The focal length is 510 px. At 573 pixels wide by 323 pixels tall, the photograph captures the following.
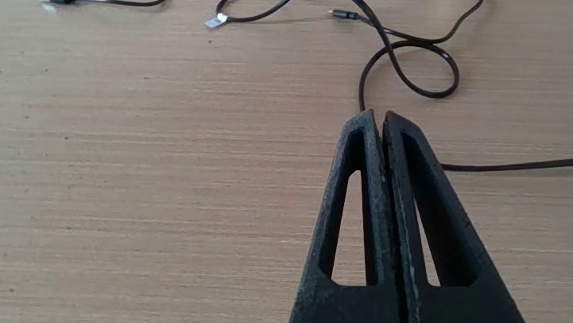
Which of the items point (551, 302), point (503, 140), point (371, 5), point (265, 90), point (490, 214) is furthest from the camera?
point (371, 5)

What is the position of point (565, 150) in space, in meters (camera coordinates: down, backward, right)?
(-0.007, -0.311, 0.181)

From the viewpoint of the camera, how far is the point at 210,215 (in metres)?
0.29

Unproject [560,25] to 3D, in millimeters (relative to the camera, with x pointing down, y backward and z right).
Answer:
(-113, -396, 227)

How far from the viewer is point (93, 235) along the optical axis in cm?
29.1

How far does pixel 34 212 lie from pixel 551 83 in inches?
13.79

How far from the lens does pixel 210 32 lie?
1.340ft

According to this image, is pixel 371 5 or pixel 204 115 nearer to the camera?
pixel 204 115

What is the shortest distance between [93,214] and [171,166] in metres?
0.05

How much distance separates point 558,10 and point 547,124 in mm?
142

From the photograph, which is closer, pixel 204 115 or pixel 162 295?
pixel 162 295

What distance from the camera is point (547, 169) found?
303mm

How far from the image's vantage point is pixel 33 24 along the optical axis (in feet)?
1.40

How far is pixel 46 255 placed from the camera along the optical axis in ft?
0.93

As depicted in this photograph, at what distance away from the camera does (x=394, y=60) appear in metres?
0.37

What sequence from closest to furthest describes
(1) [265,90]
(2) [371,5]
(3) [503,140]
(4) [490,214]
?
(4) [490,214]
(3) [503,140]
(1) [265,90]
(2) [371,5]

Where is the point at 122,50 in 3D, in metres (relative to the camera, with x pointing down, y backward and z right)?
(-0.085, -0.398, -0.123)

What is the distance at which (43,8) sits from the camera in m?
0.44

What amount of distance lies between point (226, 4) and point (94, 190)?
20.3cm

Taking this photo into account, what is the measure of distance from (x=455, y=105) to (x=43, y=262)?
0.880ft

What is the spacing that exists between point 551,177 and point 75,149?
0.30 m

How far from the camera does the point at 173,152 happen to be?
32.7 centimetres

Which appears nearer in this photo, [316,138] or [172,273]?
[172,273]
